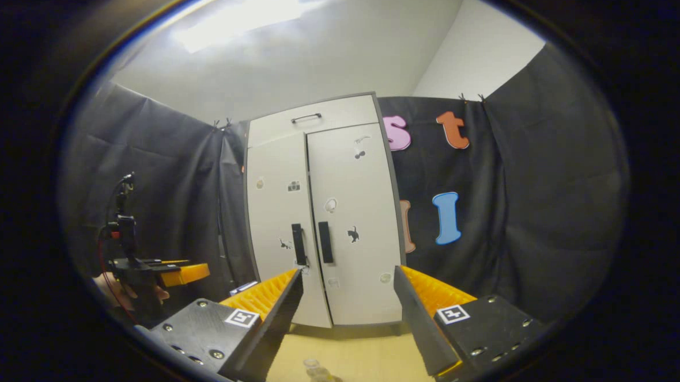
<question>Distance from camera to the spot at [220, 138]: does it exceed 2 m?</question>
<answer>No</answer>
